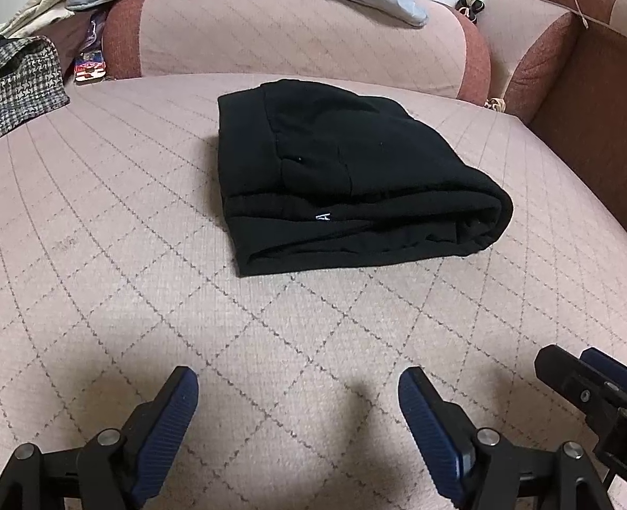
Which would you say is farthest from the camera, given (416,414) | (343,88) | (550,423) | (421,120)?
(343,88)

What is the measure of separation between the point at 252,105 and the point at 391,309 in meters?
0.164

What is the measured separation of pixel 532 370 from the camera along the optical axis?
152mm

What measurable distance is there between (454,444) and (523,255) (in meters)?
0.221

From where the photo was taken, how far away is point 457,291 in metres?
0.188

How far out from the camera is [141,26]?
0.403 metres

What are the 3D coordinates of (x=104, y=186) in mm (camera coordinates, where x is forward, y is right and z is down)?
(208, -161, -57)

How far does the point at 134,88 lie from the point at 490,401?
536 mm

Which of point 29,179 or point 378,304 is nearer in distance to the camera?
point 378,304

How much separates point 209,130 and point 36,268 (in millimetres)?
203

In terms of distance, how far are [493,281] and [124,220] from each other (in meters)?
0.255

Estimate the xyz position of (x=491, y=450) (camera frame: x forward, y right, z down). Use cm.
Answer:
(6.0, 4.5, 4.7)

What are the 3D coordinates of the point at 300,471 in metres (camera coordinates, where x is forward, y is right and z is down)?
(0.104, -0.004, 0.083)

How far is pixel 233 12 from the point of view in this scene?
0.427m

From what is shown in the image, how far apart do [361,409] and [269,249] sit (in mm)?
92

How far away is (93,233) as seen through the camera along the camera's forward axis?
17.4cm

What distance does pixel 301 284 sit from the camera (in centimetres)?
17.3

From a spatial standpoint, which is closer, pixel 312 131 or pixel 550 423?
pixel 550 423

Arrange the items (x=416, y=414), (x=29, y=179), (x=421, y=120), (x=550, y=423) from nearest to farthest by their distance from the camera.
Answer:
(x=416, y=414) → (x=550, y=423) → (x=29, y=179) → (x=421, y=120)

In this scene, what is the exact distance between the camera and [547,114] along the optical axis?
582 millimetres

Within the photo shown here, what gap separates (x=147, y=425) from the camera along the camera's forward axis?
0.224 feet

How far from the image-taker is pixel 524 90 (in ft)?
1.860

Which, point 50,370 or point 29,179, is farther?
point 29,179
